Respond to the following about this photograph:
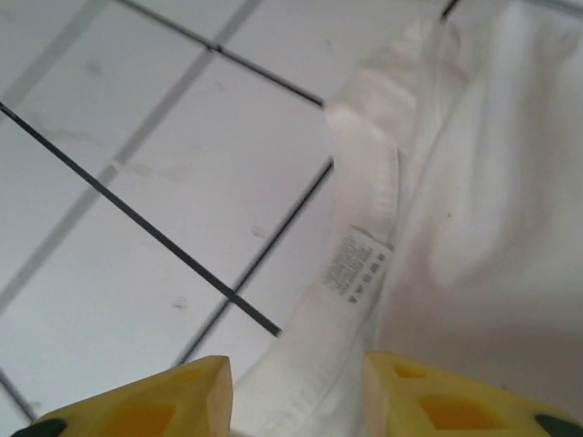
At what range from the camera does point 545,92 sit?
0.606 feet

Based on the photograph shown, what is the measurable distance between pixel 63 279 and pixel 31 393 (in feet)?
0.177

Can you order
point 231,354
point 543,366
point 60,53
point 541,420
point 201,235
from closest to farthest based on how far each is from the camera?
point 541,420, point 543,366, point 231,354, point 201,235, point 60,53

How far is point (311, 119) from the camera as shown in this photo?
0.206 meters

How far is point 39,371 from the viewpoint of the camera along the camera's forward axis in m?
0.193

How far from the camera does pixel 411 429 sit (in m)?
0.060

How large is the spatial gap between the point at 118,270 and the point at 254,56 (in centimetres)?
13.3

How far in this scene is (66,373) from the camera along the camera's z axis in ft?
0.623

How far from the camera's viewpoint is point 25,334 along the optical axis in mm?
202

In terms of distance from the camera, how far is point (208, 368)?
8.1 centimetres

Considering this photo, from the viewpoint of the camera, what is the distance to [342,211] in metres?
0.186

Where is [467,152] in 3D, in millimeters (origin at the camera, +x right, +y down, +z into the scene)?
(77, -29, 183)

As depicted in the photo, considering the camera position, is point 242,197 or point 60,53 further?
point 60,53

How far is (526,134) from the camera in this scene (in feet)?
0.591

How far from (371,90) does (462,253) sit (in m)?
0.090

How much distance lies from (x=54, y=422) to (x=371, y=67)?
0.644 feet

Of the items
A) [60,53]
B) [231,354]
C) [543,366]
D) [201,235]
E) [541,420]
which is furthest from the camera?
[60,53]

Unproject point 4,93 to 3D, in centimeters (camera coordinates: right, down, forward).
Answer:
(-18.3, -8.0, 26.2)

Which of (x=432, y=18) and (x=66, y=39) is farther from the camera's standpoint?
(x=66, y=39)

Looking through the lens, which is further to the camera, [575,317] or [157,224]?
[157,224]

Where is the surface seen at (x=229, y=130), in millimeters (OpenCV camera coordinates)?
(-32, -45, 214)

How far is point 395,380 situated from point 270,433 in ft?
0.352

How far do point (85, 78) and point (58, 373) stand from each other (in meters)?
0.169
